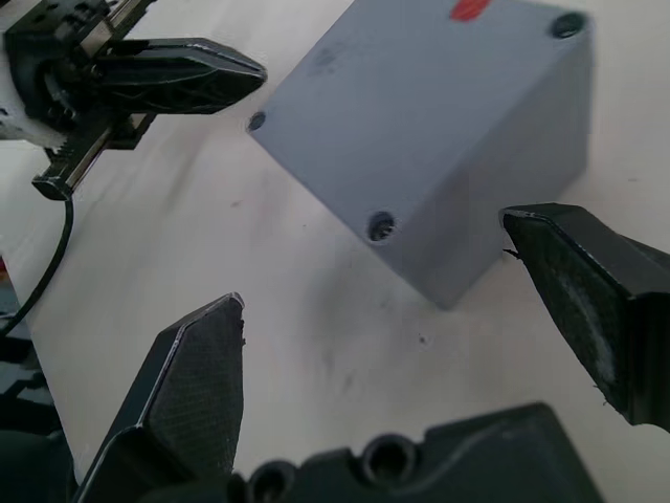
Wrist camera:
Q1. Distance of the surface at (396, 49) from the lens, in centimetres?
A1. 11.4 cm

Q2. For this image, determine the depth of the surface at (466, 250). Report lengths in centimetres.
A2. 11.5 cm

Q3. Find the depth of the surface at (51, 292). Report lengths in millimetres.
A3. 209 mm

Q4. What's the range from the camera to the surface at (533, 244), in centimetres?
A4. 8.9 cm

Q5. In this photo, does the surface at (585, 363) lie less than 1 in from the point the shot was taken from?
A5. no

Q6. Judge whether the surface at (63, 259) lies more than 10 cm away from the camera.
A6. yes

